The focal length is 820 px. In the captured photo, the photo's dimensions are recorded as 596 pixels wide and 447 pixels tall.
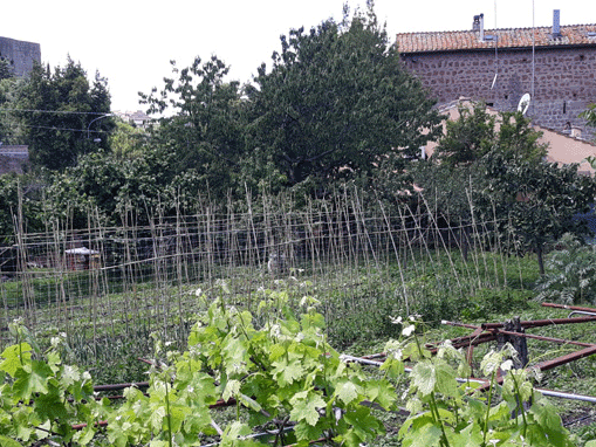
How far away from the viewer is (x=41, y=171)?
2575 cm

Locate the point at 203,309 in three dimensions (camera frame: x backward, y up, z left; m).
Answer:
(-9.27, -0.98, 1.08)

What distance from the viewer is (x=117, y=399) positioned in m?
5.80

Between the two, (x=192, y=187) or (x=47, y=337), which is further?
(x=192, y=187)

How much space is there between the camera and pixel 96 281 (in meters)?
9.31

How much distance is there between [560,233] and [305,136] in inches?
232

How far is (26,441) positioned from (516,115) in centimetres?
1808

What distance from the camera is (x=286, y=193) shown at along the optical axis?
52.3ft

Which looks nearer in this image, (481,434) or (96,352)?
(481,434)

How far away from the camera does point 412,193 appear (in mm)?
18556

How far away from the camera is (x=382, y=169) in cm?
1876

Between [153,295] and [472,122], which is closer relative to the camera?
[153,295]

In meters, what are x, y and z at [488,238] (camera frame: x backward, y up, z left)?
(-17.14, -0.32, -3.88)

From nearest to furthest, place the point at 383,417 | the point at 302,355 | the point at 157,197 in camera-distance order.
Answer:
the point at 302,355 < the point at 383,417 < the point at 157,197

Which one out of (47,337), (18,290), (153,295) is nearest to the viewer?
(47,337)

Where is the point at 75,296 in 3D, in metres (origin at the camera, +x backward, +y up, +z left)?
(-12.61, -1.14, 3.48)

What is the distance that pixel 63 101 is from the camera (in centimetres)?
2921

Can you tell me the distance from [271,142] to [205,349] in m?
14.6

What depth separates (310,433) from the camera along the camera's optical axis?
277 centimetres

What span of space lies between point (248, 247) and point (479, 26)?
21382 mm

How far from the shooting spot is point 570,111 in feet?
91.0

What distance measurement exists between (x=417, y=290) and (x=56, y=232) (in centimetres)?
546

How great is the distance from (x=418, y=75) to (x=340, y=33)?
7.51 m
